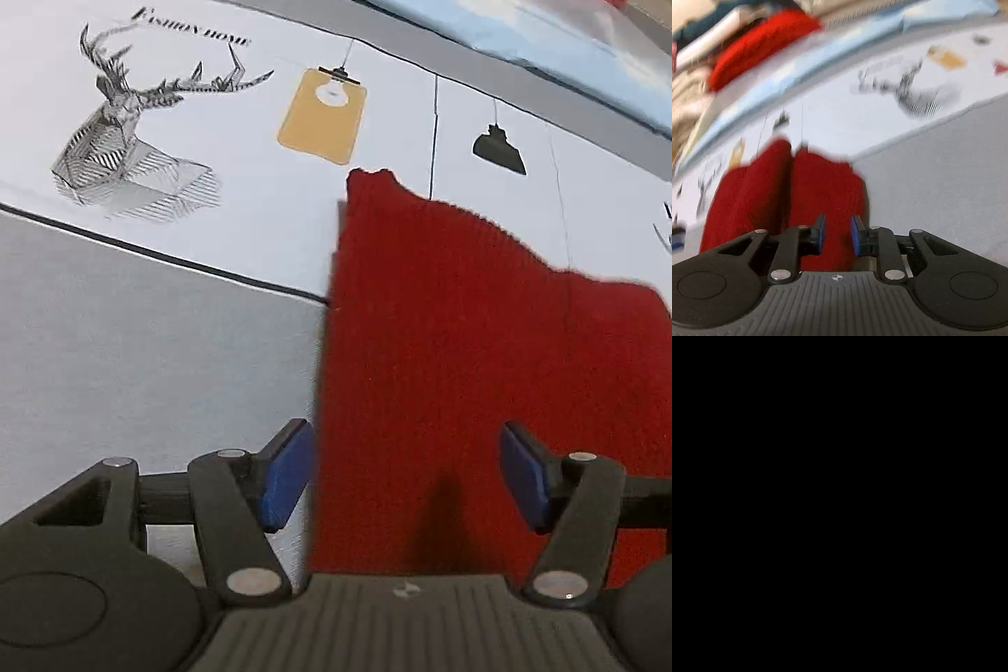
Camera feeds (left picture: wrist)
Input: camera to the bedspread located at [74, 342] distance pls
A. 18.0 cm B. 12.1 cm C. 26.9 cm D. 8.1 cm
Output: C
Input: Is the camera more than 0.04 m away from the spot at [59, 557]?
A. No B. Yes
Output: B
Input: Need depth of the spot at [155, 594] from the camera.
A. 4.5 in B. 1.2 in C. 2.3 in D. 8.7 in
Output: C
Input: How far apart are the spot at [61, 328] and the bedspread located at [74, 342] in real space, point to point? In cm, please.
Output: 1.2 cm.
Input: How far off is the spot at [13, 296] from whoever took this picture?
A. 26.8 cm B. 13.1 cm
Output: A
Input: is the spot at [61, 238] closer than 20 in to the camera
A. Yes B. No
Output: A
